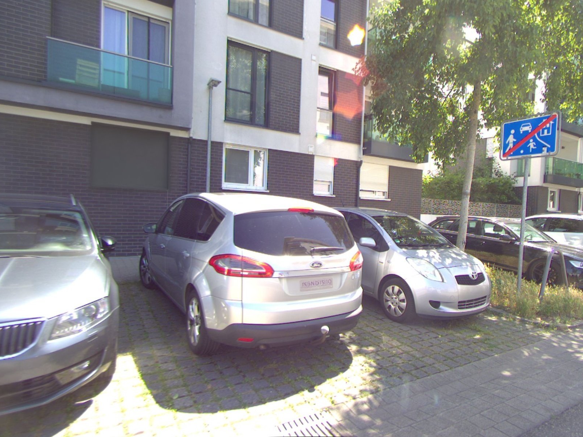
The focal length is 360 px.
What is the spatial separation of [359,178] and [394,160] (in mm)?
1816

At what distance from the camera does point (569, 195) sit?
20519 millimetres

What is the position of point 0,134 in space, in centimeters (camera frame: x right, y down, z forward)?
(-616, -170, 808)

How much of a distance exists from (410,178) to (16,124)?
12139mm

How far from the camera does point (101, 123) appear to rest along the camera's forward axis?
8.93 metres

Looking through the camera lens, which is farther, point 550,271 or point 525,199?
point 525,199

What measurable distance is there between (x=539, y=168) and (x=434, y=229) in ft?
55.3

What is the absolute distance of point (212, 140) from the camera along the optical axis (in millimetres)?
10243

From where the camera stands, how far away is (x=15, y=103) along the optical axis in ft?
26.4

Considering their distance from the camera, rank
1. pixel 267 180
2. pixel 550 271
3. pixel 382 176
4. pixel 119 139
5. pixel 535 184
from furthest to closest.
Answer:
pixel 535 184 > pixel 382 176 > pixel 267 180 > pixel 119 139 > pixel 550 271

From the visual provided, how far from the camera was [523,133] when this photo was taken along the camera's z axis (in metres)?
5.84

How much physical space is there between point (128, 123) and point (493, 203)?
19728 mm

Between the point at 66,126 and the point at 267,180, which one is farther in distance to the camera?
the point at 267,180

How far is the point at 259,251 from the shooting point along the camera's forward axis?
340cm

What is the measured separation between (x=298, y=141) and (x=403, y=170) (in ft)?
15.7

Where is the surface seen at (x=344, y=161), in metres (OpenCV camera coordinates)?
(1.87, -1.90, 12.43)

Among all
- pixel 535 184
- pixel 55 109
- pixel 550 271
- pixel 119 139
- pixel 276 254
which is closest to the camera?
pixel 276 254

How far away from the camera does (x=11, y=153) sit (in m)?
8.19

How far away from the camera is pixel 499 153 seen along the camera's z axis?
622 cm

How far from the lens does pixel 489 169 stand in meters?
20.1

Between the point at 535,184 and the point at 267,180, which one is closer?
the point at 267,180

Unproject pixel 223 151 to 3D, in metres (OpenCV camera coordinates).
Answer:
(-1.94, -1.86, 10.58)

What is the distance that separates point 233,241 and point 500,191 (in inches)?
802
